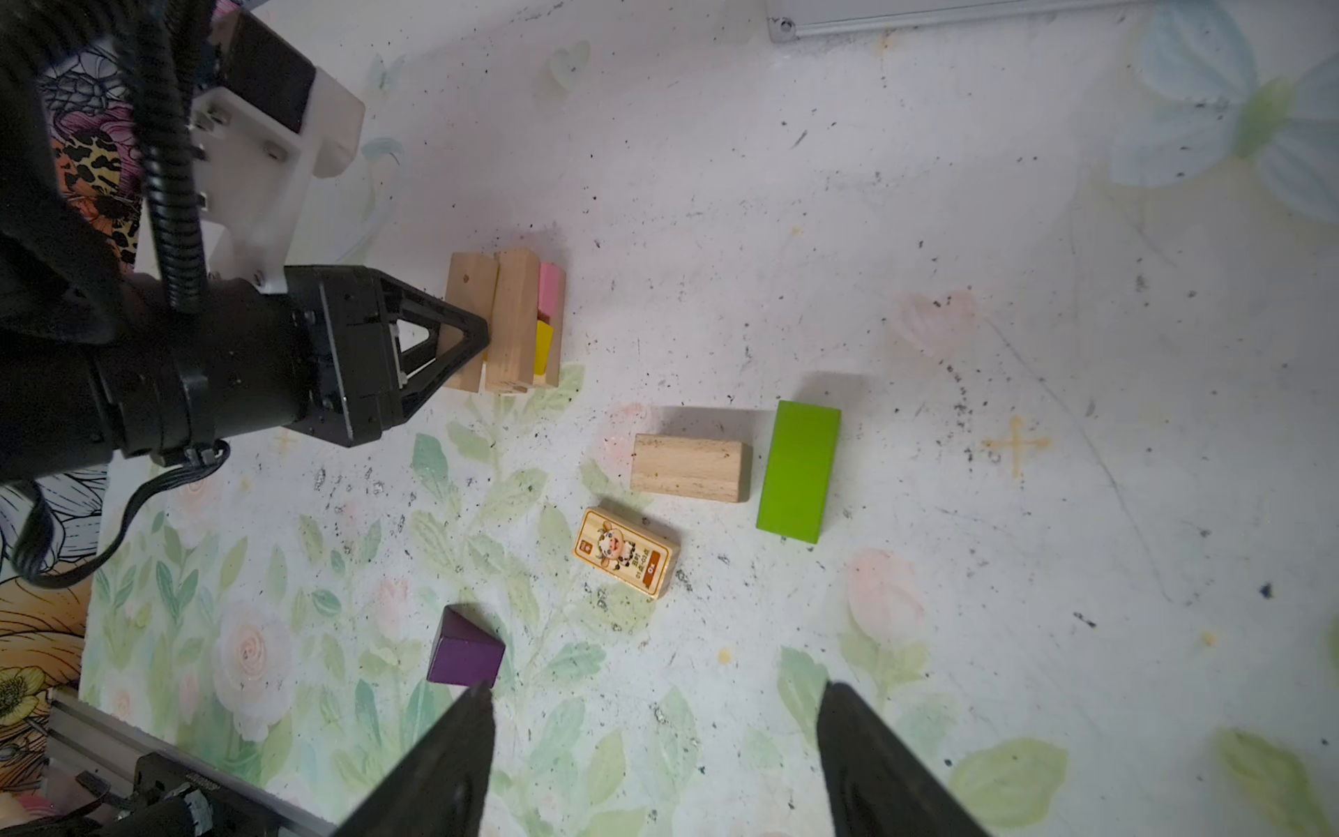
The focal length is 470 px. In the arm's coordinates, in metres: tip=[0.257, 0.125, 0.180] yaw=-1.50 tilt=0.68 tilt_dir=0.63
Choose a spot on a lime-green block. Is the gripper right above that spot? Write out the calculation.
Lime-green block: pixel (800, 472)
Spot straight below the gripper: (776, 574)
Offset right in the image ≈ 0.017 m
Offset up in the image ≈ 0.050 m
Image right, in the arm's axes = (cos(yaw), sin(yaw)) = (cos(-1.50), sin(-1.50)) = (0.071, -0.997)
Image up, in the arm's axes = (-sin(yaw), cos(yaw)) = (0.997, 0.071)
Move = offset right × image right + offset up × image up = 0.017 × (0.071, -0.997) + 0.050 × (0.997, 0.071) = (0.051, -0.013) m
Goal = tip + move = (0.257, 0.125) + (0.051, -0.013) = (0.308, 0.112) m
Length of the move = √(0.051² + (-0.013)²) = 0.053 m
Lined up (within 0.02 m)? 0.053 ≥ 0.02, so no
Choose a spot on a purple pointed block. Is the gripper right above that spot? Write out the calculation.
Purple pointed block: pixel (465, 650)
Spot straight below the gripper: (776, 574)
Offset right in the image ≈ -0.193 m
Offset up in the image ≈ -0.052 m
Image right, in the arm's axes = (cos(yaw), sin(yaw)) = (cos(-1.50), sin(-1.50)) = (0.071, -0.997)
Image up, in the arm's axes = (-sin(yaw), cos(yaw)) = (0.997, 0.071)
Move = offset right × image right + offset up × image up = -0.193 × (0.071, -0.997) + (-0.052) × (0.997, 0.071) = (-0.066, 0.189) m
Goal = tip + move = (0.257, 0.125) + (-0.066, 0.189) = (0.191, 0.314) m
Length of the move = √((-0.066)² + 0.189²) = 0.200 m
Lined up (within 0.02 m)? 0.200 ≥ 0.02, so no
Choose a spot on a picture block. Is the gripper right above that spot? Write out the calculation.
Picture block: pixel (625, 552)
Spot straight below the gripper: (776, 574)
Offset right in the image ≈ -0.083 m
Offset up in the image ≈ 0.009 m
Image right, in the arm's axes = (cos(yaw), sin(yaw)) = (cos(-1.50), sin(-1.50)) = (0.071, -0.997)
Image up, in the arm's axes = (-sin(yaw), cos(yaw)) = (0.997, 0.071)
Move = offset right × image right + offset up × image up = -0.083 × (0.071, -0.997) + 0.009 × (0.997, 0.071) = (0.003, 0.083) m
Goal = tip + move = (0.257, 0.125) + (0.003, 0.083) = (0.260, 0.208) m
Length of the move = √(0.003² + 0.083²) = 0.083 m
Lined up (within 0.02 m)? 0.083 ≥ 0.02, so no
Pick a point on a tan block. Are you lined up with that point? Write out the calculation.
Tan block: pixel (688, 469)
Spot straight below the gripper: (776, 574)
Offset right in the image ≈ -0.039 m
Offset up in the image ≈ 0.052 m
Image right, in the arm's axes = (cos(yaw), sin(yaw)) = (cos(-1.50), sin(-1.50)) = (0.071, -0.997)
Image up, in the arm's axes = (-sin(yaw), cos(yaw)) = (0.997, 0.071)
Move = offset right × image right + offset up × image up = -0.039 × (0.071, -0.997) + 0.052 × (0.997, 0.071) = (0.049, 0.043) m
Goal = tip + move = (0.257, 0.125) + (0.049, 0.043) = (0.306, 0.168) m
Length of the move = √(0.049² + 0.043²) = 0.065 m
Lined up (within 0.02 m)? 0.065 ≥ 0.02, so no
